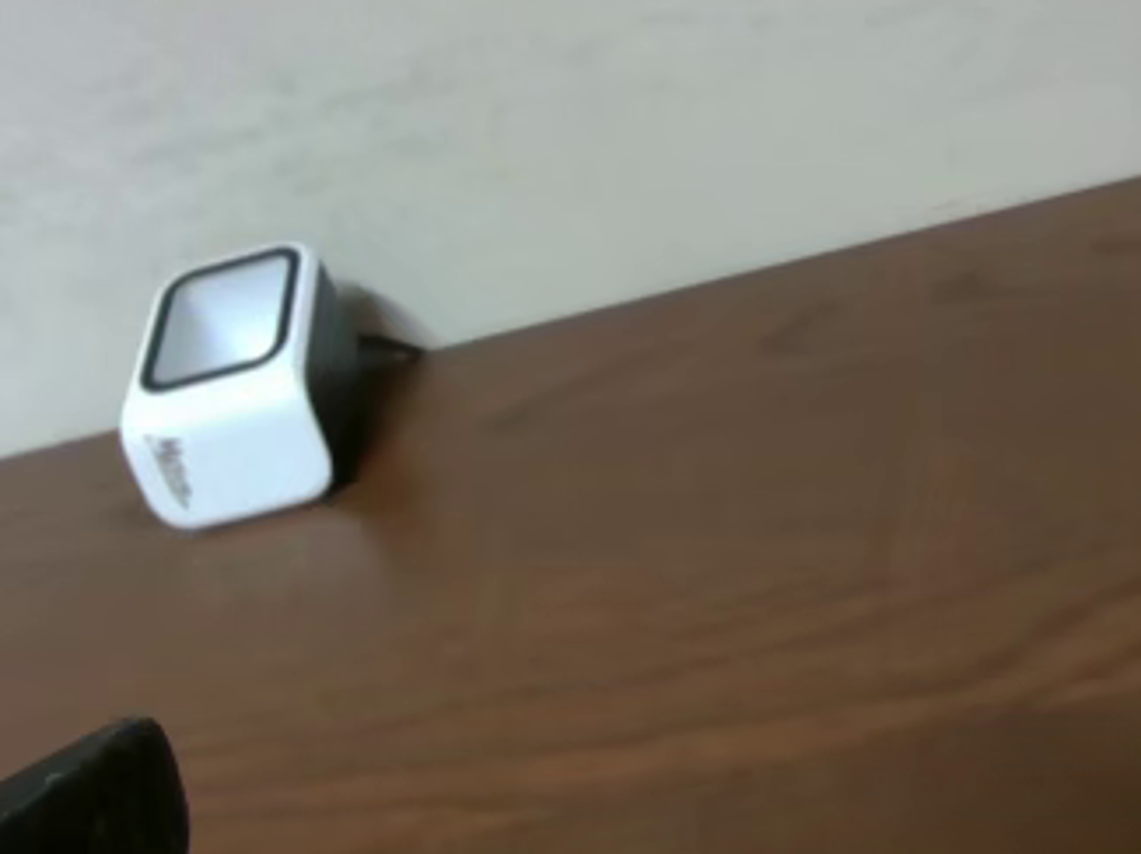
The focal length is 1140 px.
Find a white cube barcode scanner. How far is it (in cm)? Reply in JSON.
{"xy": [243, 407], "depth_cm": 47.9}
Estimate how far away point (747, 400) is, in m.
0.491
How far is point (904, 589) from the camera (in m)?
0.366
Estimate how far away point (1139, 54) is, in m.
0.554
